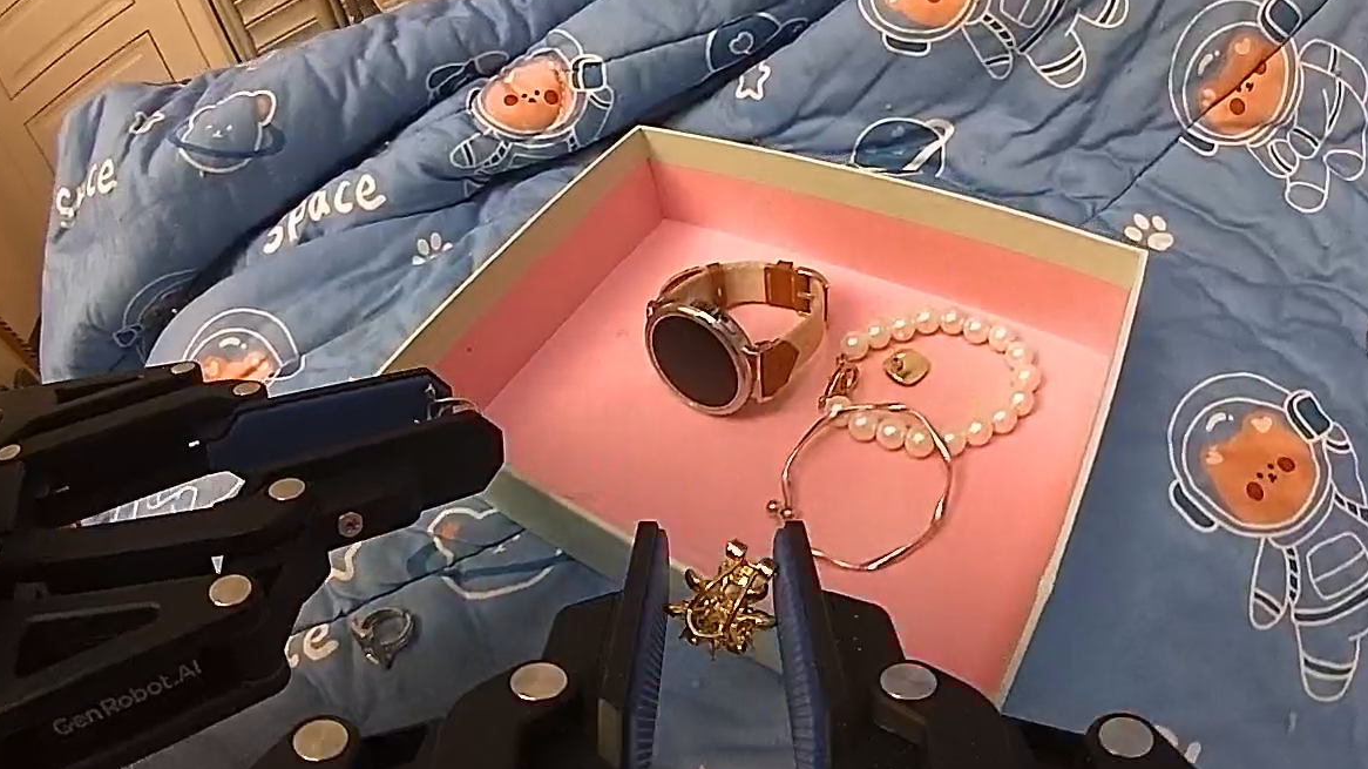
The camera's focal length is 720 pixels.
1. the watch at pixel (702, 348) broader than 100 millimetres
no
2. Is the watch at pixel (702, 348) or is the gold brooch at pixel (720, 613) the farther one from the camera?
the watch
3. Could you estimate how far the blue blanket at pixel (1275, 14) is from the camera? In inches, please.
8.1 inches
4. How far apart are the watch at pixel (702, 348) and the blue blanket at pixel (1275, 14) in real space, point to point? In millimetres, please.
274 millimetres
